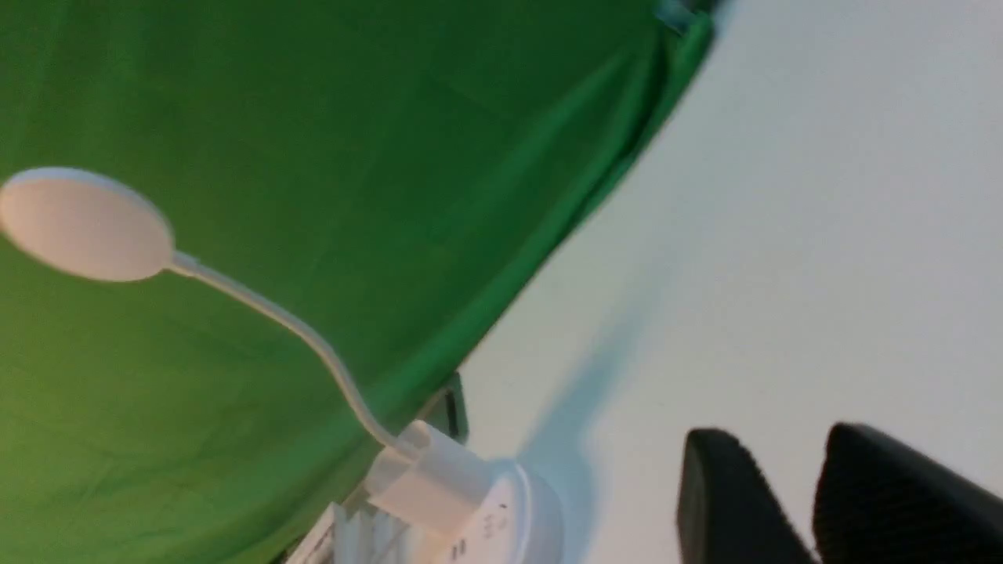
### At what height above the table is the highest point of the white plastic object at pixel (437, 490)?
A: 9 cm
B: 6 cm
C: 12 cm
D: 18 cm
A

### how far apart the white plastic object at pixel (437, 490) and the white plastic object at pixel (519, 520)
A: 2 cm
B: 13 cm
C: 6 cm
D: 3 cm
C

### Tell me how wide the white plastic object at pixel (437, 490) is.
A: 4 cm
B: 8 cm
B

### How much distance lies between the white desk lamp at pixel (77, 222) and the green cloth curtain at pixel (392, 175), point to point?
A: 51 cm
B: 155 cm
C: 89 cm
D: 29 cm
D

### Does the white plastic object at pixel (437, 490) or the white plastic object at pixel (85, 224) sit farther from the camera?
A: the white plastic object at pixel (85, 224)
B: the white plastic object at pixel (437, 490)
B

